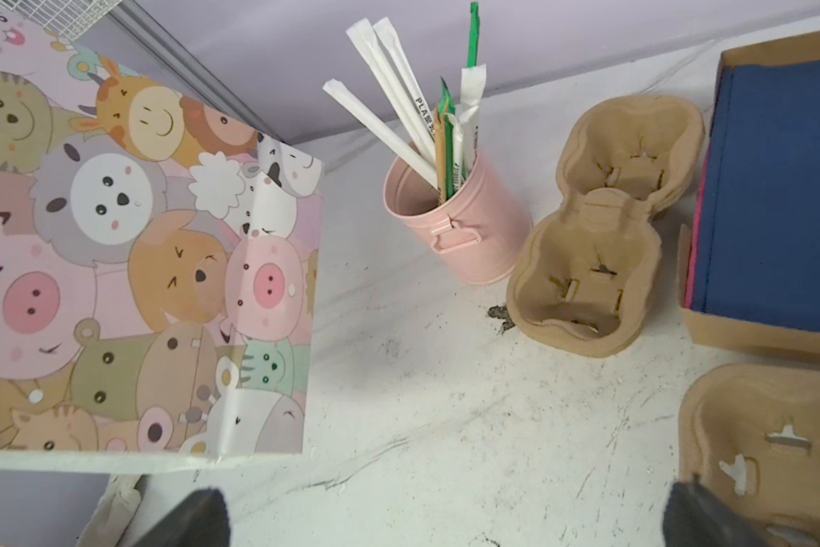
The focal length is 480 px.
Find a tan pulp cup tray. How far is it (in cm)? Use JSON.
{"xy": [583, 278], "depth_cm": 39.0}
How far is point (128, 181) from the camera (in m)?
0.278
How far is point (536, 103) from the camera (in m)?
0.543
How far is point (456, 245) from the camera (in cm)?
40.1
